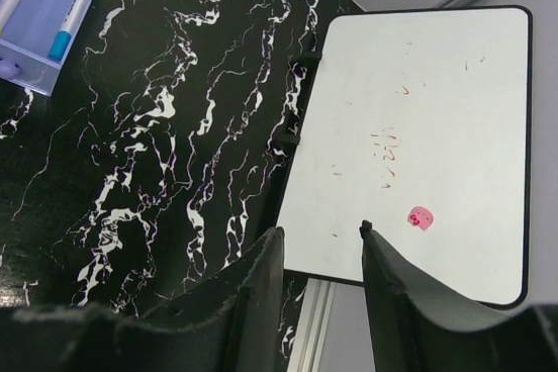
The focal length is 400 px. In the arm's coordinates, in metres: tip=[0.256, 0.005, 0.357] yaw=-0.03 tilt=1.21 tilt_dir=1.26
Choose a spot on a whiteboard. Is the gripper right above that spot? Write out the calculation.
Whiteboard: pixel (414, 144)
Spot straight below the gripper: (130, 268)
Offset right in the image ≈ 0.288 m
Offset up in the image ≈ 0.158 m
Image right, in the arm's axes = (cos(yaw), sin(yaw)) = (cos(-0.03), sin(-0.03)) = (1.000, -0.030)
Image up, in the arm's axes = (-sin(yaw), cos(yaw)) = (0.030, 1.000)
Move = offset right · image right + offset up · image up = 0.288 · (1.000, -0.030) + 0.158 · (0.030, 1.000) = (0.293, 0.149) m
Target = tip + move = (0.256, 0.005) + (0.293, 0.149) = (0.549, 0.154) m
Length of the move = √(0.293² + 0.149²) = 0.329 m
Lined up (within 0.02 m)? 0.329 ≥ 0.02, so no
